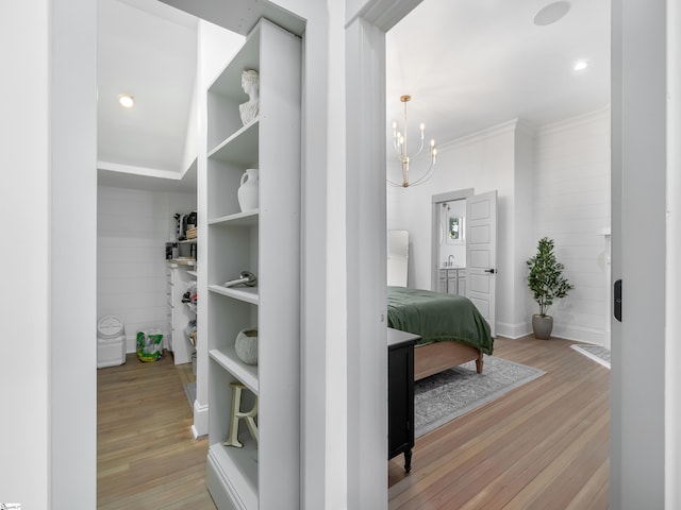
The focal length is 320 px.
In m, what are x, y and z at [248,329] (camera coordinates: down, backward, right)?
(0.40, -1.68, -0.49)

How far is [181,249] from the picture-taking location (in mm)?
3830

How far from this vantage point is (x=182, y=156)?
10.5 ft

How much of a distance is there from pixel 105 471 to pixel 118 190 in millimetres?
3180

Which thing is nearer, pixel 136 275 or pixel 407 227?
pixel 136 275

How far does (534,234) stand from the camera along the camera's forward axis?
4660 millimetres

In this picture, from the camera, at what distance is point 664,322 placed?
0.56 metres

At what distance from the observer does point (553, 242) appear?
14.6ft

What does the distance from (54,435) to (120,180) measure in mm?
3388

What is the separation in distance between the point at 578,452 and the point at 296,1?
2718mm

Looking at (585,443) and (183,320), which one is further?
(183,320)

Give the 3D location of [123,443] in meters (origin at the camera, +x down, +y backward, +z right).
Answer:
(1.20, -2.01, -1.37)

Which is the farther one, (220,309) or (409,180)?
(409,180)

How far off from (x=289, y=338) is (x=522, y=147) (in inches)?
186

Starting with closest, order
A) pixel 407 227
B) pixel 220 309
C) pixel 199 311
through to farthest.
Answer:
pixel 220 309 < pixel 199 311 < pixel 407 227

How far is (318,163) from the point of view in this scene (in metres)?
1.12

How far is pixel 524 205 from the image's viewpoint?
14.9 ft

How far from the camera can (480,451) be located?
6.32 feet

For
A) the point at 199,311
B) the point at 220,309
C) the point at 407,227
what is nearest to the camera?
the point at 220,309

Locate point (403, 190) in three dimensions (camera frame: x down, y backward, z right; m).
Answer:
(-1.23, -6.06, 1.21)

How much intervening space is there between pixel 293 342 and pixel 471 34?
286 centimetres

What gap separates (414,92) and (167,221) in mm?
3422

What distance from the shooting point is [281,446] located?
45.3 inches
